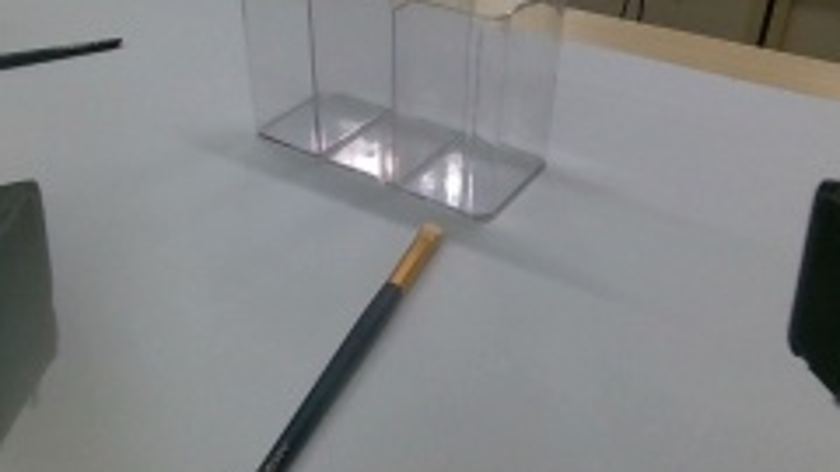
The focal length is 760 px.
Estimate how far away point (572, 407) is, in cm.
21.9
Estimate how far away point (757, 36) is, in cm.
144.1
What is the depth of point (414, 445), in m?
0.211
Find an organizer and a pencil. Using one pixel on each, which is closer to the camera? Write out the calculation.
Organizer: at (404, 1), depth: about 27.4 cm
Pencil: at (369, 326), depth: about 24.5 cm
Depths: 24.5 < 27.4
Closer: pencil
